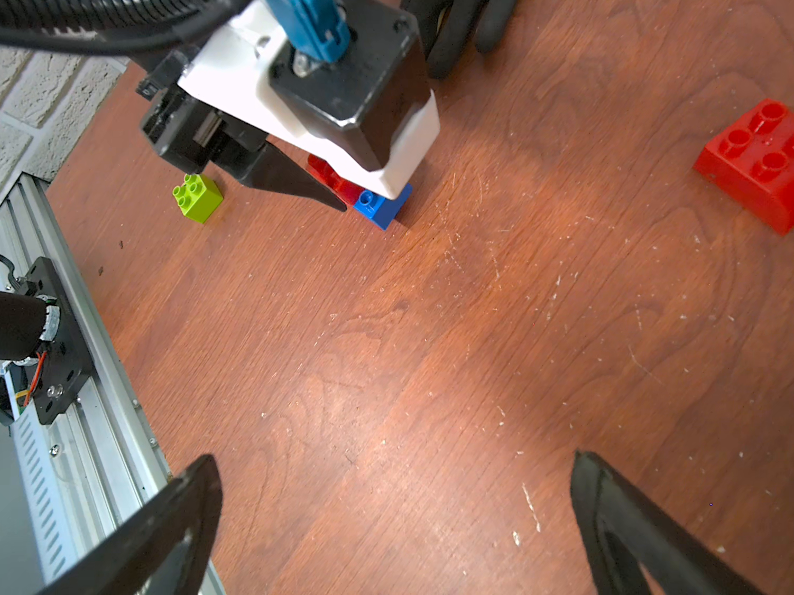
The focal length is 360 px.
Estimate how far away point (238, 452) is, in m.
0.25
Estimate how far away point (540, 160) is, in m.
0.21
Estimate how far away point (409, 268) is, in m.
0.23
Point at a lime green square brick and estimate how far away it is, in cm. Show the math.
Location: (200, 197)
Edge pixels: (182, 213), (210, 179)
Span in pixels = √((210 − 182)² + (213 − 179)²) = 44 px
Real span ≈ 3.7 cm
Distance = focal length × real span ÷ span in pixels = 360 × 3.7 ÷ 44 = 30.3 cm
